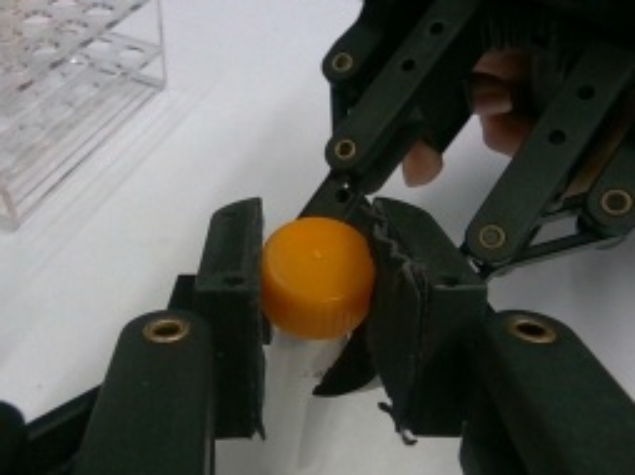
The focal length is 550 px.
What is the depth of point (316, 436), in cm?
21.4
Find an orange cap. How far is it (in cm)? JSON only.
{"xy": [318, 271], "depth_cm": 8.4}
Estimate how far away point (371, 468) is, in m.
0.206
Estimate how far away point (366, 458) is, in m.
0.208
